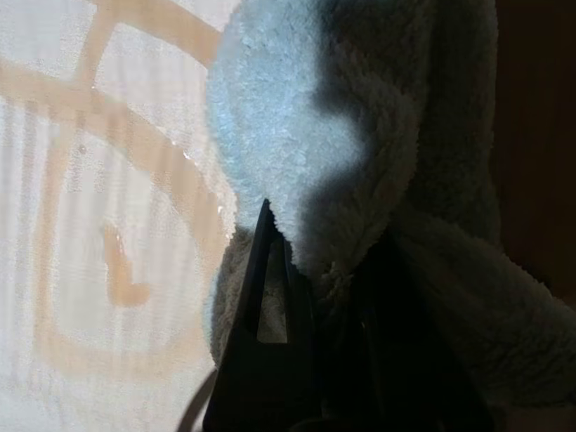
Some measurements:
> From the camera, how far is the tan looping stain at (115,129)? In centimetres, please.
16.2
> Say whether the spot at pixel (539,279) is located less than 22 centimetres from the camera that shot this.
Yes.
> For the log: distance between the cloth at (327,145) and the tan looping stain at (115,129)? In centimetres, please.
9.8
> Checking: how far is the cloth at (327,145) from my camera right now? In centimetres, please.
9.6
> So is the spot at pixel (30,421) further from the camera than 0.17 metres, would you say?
Yes.
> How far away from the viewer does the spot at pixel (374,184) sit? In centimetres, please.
9.6
